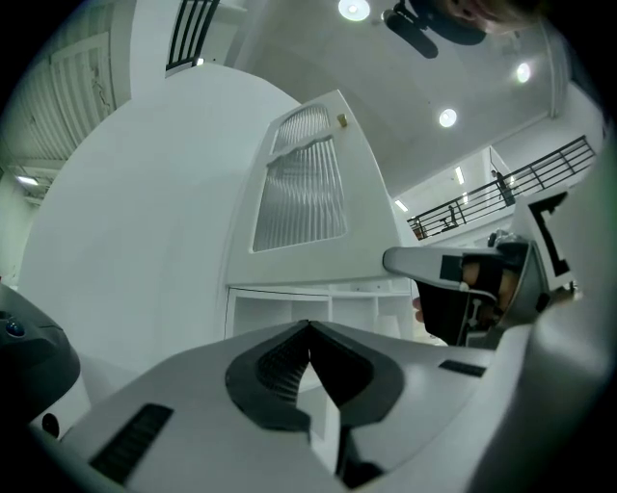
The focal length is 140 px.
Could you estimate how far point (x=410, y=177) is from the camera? 3.953 m.
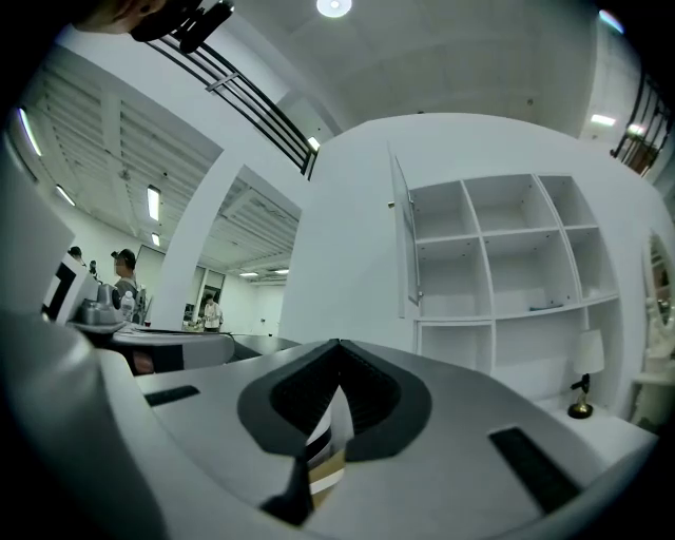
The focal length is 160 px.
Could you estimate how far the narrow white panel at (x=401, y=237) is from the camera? 0.391 m.
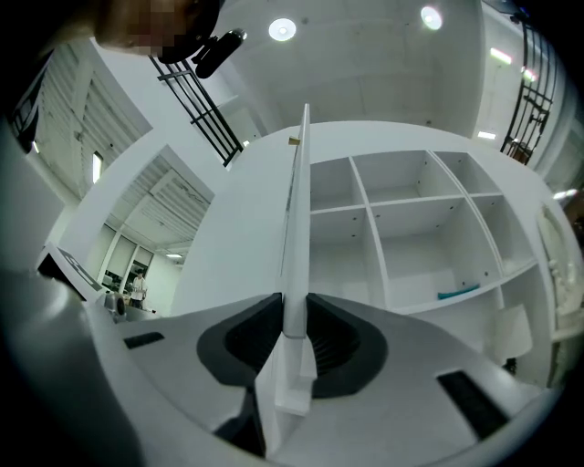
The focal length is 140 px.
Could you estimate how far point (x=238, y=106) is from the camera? 3.458 m.
